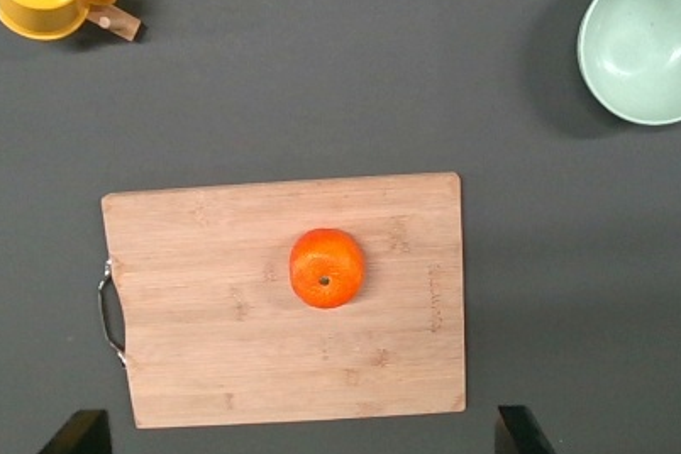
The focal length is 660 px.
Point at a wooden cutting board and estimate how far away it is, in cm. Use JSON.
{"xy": [224, 348], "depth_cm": 63.5}
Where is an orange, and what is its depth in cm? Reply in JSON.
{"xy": [326, 258], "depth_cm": 56.1}
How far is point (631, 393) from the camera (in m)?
0.654
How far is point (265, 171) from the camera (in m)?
0.610
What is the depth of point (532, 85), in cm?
59.2
